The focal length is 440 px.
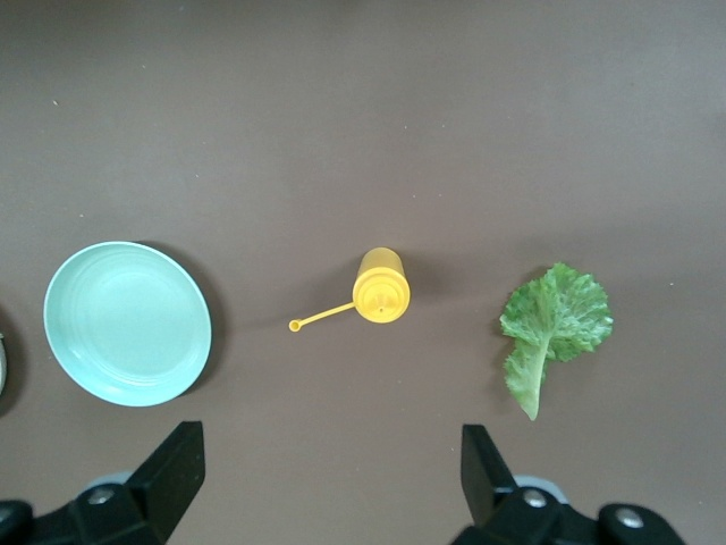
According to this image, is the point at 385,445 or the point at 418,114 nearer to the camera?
the point at 418,114

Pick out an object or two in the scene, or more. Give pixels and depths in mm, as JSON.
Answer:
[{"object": "lettuce leaf", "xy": [556, 325], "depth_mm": 483}]

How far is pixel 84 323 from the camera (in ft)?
1.728

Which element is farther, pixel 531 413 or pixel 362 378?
pixel 362 378

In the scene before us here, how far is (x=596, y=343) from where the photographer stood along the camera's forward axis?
0.489 metres

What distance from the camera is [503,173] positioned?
1.565 ft

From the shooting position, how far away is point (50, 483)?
1.908 ft

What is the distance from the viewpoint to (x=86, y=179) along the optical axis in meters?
0.503

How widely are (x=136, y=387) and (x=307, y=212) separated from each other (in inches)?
11.91

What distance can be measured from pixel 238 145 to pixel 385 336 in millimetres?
273

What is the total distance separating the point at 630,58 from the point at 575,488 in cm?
50.0

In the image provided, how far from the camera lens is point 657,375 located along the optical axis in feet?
1.674

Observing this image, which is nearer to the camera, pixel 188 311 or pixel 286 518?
pixel 188 311

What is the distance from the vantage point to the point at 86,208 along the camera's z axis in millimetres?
509

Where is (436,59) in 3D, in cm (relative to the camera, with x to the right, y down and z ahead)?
(7.4, -22.6, 45.9)

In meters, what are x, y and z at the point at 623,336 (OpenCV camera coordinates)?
(0.298, 0.072, 0.504)

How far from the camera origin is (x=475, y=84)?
1.515 feet

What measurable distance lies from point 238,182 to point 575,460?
52.3cm
